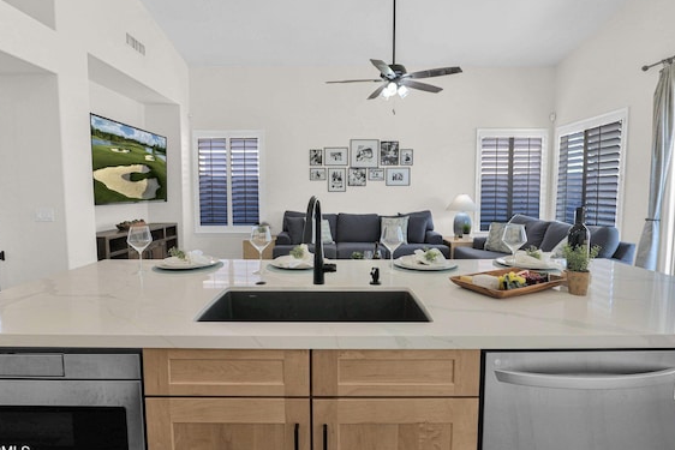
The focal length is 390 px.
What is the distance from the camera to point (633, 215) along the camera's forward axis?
4.05m

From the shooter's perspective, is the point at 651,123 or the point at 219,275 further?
the point at 651,123

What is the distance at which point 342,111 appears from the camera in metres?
5.65

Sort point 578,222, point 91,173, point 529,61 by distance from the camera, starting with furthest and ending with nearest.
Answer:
1. point 529,61
2. point 91,173
3. point 578,222

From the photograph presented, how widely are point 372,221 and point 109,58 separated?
360 cm

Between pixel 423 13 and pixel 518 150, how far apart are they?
2623mm

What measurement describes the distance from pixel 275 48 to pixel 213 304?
4.54 meters

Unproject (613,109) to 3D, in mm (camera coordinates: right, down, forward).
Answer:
(3008, -1262, 4308)

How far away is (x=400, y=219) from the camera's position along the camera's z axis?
17.1ft

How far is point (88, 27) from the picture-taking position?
3.18m

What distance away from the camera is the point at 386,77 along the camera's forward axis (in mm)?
3008

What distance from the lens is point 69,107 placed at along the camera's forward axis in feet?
9.85

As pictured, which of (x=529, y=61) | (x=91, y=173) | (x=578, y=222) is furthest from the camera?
(x=529, y=61)

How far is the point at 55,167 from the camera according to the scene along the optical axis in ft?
9.63

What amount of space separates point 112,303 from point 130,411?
0.35 meters

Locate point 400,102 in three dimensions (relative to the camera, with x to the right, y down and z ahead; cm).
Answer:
(91, -178, 564)

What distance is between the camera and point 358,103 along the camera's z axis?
563cm

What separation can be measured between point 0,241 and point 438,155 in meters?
5.10

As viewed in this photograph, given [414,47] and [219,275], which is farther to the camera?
[414,47]

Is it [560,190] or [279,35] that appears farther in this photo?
[560,190]

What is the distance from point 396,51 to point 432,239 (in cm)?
253

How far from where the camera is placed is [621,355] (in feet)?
3.21

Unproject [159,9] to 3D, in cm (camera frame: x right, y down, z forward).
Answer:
(-189, -230, 405)
